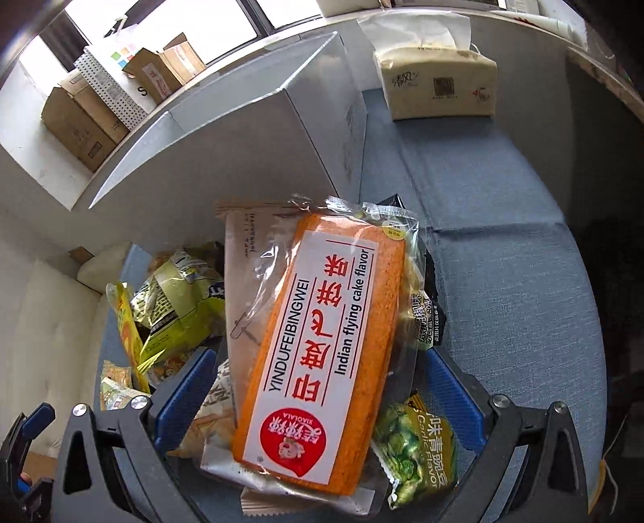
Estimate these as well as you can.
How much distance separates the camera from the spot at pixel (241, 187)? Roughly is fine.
15 centimetres.

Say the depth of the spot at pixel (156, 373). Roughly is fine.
16 centimetres.

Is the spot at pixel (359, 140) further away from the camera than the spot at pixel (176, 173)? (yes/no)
Yes.

